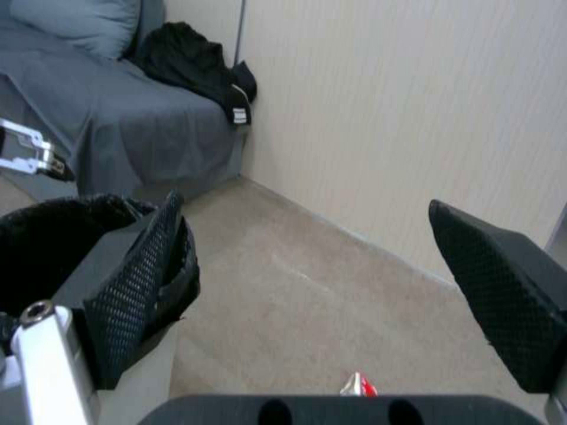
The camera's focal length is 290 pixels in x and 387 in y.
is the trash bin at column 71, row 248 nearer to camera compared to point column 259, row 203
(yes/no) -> Yes.
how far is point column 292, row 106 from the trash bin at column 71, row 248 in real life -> 972 millimetres.
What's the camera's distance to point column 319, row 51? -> 1164 millimetres.
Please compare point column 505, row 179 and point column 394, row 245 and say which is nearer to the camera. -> Point column 505, row 179.
